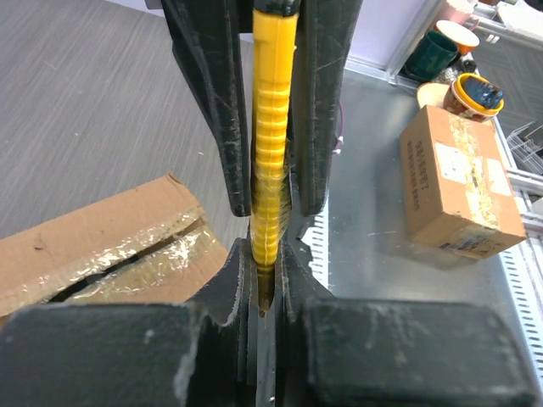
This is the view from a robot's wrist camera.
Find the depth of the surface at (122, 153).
Maybe 521 millimeters.
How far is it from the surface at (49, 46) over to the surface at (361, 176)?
Straight line: 622 millimeters.
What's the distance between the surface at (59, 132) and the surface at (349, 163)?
approx 494 millimeters
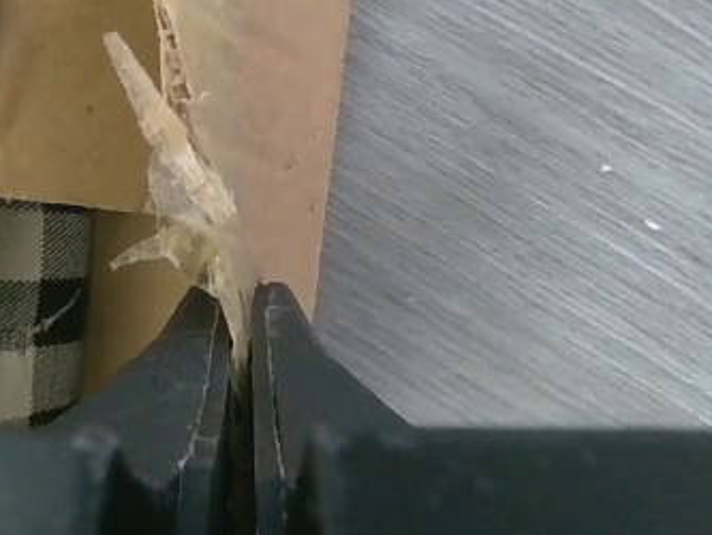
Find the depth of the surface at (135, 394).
Maybe 90 millimeters.
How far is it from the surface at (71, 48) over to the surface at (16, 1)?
Straight line: 11 millimeters.
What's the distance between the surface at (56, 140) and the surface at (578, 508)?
approx 105 millimeters
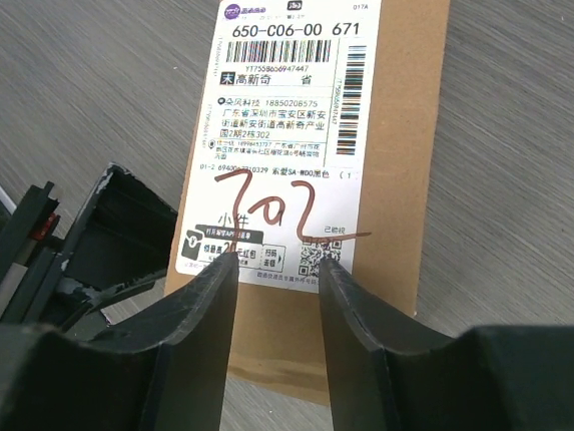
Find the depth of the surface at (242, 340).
Maybe 158 millimeters.
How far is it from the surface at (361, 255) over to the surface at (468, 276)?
Straight line: 172 millimeters.
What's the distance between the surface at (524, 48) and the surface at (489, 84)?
approx 38 millimeters
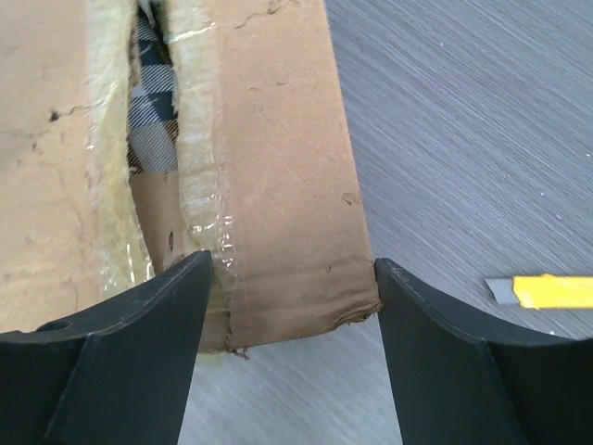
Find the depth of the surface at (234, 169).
Maybe 156 millimeters.
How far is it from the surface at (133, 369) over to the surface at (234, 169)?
Straight line: 94 millimeters.
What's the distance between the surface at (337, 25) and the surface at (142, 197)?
approx 246 millimeters
